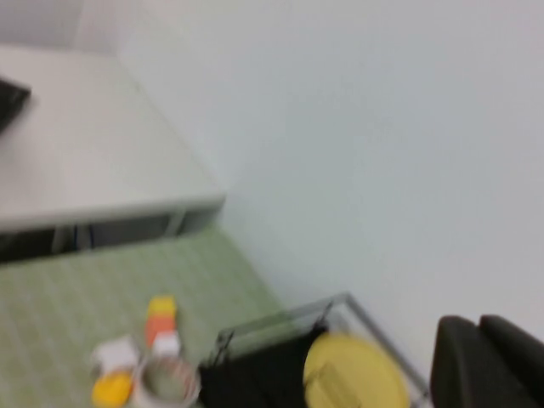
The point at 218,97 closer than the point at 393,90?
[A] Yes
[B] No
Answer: B
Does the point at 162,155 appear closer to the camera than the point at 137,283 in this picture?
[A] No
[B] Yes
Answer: A
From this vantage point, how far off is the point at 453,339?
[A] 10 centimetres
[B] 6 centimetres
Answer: A
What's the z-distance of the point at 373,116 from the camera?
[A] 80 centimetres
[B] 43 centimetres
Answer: A
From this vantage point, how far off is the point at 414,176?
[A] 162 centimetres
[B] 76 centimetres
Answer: B
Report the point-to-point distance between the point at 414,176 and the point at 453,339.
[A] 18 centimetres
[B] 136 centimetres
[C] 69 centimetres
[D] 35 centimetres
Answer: C
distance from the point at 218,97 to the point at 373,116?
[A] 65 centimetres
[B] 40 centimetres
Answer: B
